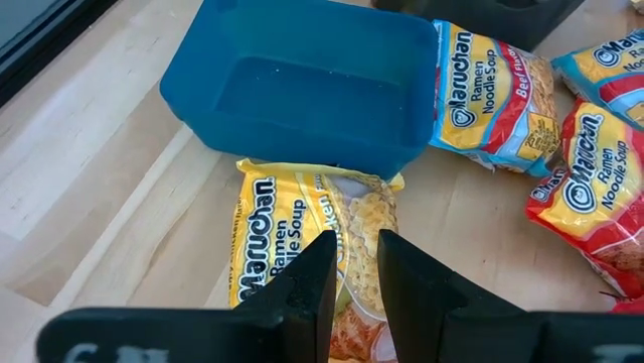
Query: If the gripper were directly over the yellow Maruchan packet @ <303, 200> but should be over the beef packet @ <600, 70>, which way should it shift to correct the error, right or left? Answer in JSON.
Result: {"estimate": "right"}
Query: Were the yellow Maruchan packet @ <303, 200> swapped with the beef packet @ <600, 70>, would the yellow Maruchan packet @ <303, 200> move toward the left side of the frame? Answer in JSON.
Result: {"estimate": "no"}
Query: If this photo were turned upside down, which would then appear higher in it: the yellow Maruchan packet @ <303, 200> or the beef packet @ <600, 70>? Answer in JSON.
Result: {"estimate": "the yellow Maruchan packet"}
